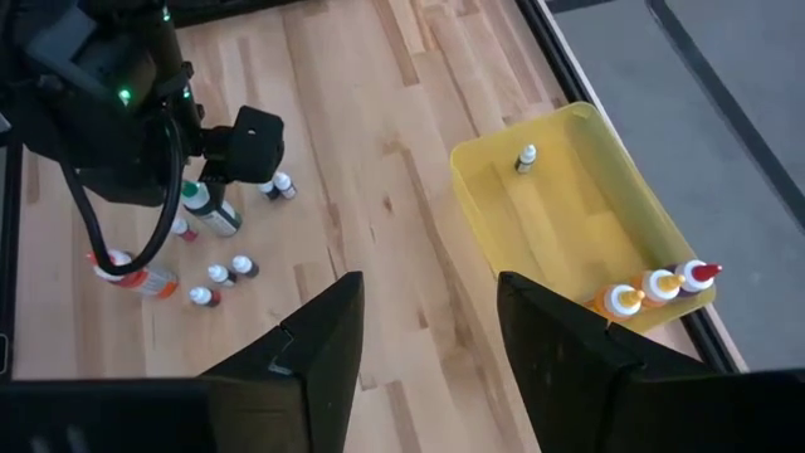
Is a small leftward camera yaw a good way to centre the white cap located at 242,263?
yes
If this photo were rotated a quarter turn clockwise, which part would the tray located at 574,227 end up in, bottom or top?
bottom
Which side of the image has the white cap located at 242,263 in it, left or right?
left
